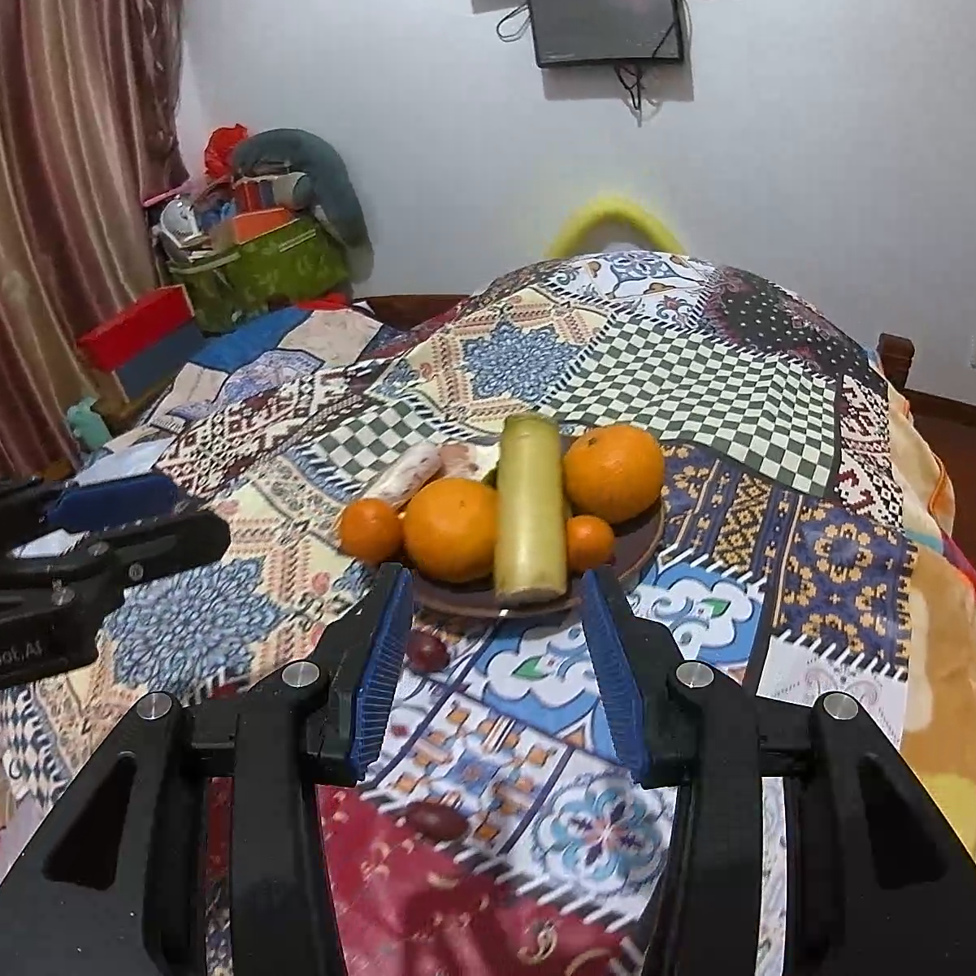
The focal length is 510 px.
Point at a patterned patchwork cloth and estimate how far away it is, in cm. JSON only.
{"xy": [807, 566], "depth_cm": 27.3}
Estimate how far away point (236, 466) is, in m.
0.407
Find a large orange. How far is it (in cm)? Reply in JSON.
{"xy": [613, 471], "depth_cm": 29.1}
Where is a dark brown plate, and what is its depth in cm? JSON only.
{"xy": [635, 537], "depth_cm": 29.5}
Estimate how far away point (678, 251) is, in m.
1.277
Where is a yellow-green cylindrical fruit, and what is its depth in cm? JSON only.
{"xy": [531, 504], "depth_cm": 25.6}
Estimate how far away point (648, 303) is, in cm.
55.0
